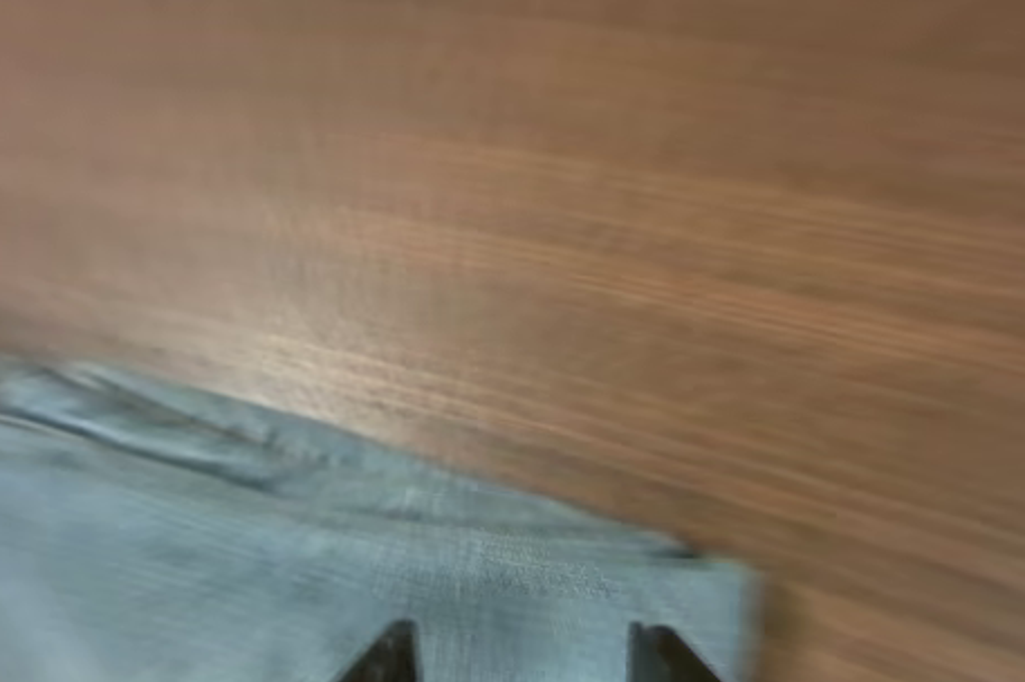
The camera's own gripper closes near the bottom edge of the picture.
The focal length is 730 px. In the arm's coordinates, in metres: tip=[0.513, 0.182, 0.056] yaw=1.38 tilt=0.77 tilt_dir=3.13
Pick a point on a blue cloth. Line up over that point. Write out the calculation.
Blue cloth: pixel (133, 550)
Spot straight below the gripper: (594, 649)
Offset right in the picture ≈ -0.117 m
Offset up in the picture ≈ 0.022 m
Picture right, in the arm's axes = (cos(yaw), sin(yaw)) = (cos(1.38), sin(1.38)) = (0.190, 0.982)
Picture up, in the arm's axes = (-sin(yaw), cos(yaw)) = (-0.982, 0.190)
Move = offset right × picture right + offset up × picture up = -0.117 × (0.190, 0.982) + 0.022 × (-0.982, 0.190) = (-0.044, -0.111) m
Goal = tip + move = (0.513, 0.182) + (-0.044, -0.111) = (0.469, 0.071) m
Length of the move = √((-0.044)² + (-0.111)²) = 0.119 m
Lined up before the move (within 0.02 m)? 0.119 ≥ 0.02, so no
